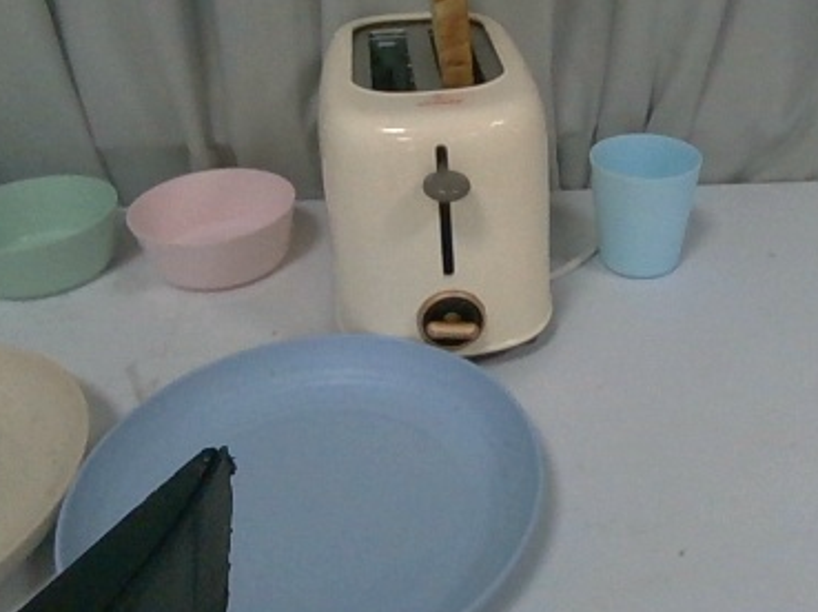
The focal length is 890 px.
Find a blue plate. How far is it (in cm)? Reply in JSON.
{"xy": [389, 477], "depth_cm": 46.0}
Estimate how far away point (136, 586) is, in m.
0.077
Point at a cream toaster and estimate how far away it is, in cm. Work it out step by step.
Position in the image: (433, 165)
Opposite edges: (325, 186), (549, 182)
Apparent size = √((549 − 325)² + (186 − 182)²) = 224 px
Real size ≈ 12.8 cm
Depth = focal length × real size ÷ apparent size = 890 × 12.8 ÷ 224 = 50.9 cm
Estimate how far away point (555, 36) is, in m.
0.657
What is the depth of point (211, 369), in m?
0.504
